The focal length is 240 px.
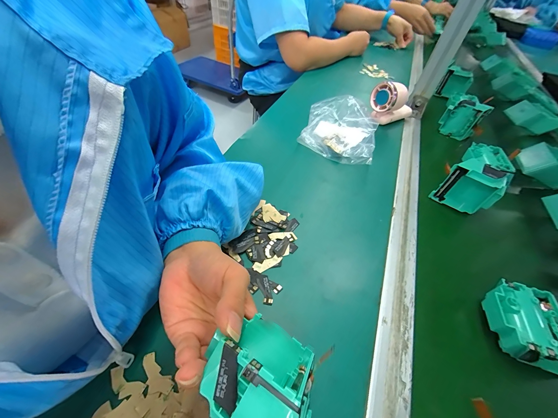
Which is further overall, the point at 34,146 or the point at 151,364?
the point at 151,364

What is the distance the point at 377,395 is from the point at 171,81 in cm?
35.4

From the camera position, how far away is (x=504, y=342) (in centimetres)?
25.4

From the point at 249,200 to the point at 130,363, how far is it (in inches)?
7.82

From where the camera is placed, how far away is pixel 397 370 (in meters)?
0.239

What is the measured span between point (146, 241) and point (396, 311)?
0.883 ft

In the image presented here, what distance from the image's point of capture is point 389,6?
1002 millimetres

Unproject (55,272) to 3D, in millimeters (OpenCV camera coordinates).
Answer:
(-154, 44, 168)

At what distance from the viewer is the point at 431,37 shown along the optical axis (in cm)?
106.7

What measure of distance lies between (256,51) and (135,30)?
780 millimetres

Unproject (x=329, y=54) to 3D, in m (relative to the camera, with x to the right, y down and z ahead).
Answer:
(0.149, -0.458, 0.725)

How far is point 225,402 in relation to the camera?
0.425 feet

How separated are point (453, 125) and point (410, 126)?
0.091m

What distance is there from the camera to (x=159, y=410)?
202 millimetres

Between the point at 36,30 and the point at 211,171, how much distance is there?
0.180 m

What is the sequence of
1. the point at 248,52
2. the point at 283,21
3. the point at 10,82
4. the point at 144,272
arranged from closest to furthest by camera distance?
the point at 10,82, the point at 144,272, the point at 283,21, the point at 248,52

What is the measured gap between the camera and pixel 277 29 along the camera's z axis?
2.164 ft

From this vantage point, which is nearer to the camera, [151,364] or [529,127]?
[151,364]

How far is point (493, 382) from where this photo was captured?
266 millimetres

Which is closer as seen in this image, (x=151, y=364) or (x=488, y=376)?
(x=151, y=364)

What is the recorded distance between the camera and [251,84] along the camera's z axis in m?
0.940

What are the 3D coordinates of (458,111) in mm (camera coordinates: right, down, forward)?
(394, -213, 535)

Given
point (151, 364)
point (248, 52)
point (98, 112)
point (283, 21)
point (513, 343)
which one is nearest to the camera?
point (98, 112)
